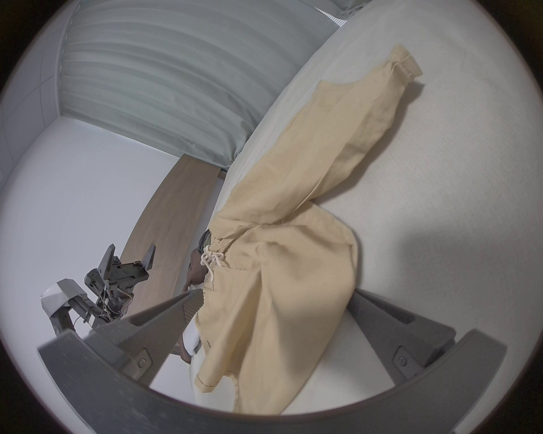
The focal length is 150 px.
Query: Let me know whether the point at (x=165, y=137) is farther from the camera than 18 in.
A) Yes
B) No
Result: A)
Query: Tell me the distance from the viewpoint to the point at (x=205, y=240).
A) 39 in
B) 19 in
C) 27 in
Result: B)
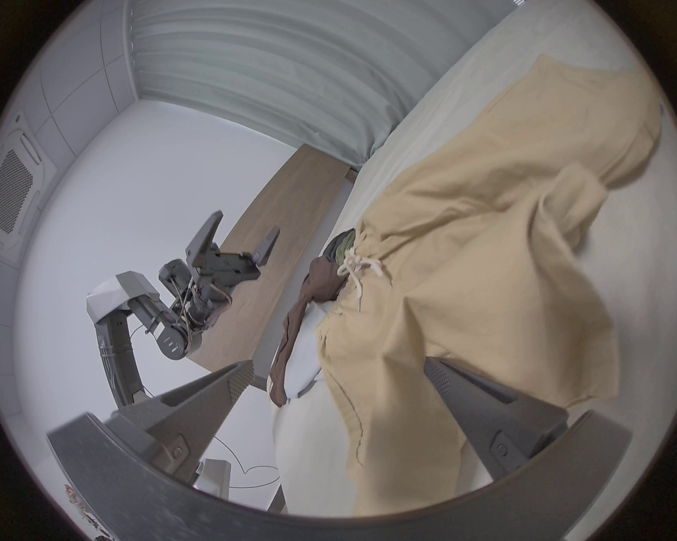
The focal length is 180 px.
Query: Let me know whether the point at (x=316, y=415) is farther from the camera than 20 in.
A) Yes
B) No
Result: B)
Query: Tell me the distance from the viewpoint to the point at (x=335, y=255).
A) 31 in
B) 17 in
Result: B)
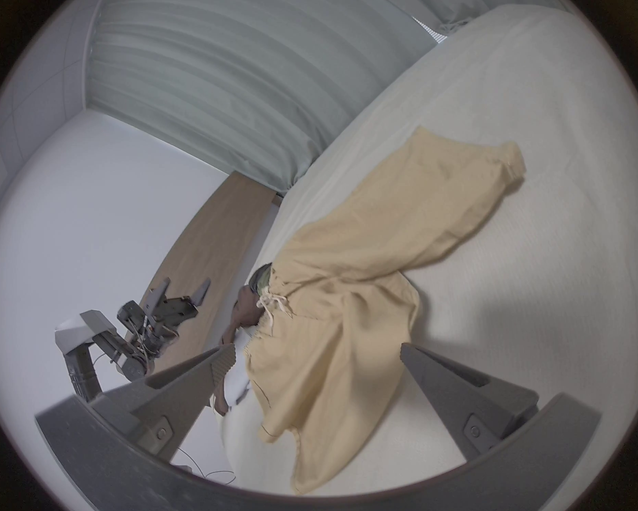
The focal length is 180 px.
Query: Let me know whether the point at (x=279, y=170) is farther from the camera than 80 in.
A) No
B) Yes
Result: A)
Query: Tell me the distance from the viewpoint to the point at (x=259, y=137).
A) 62 in
B) 40 in
Result: B)
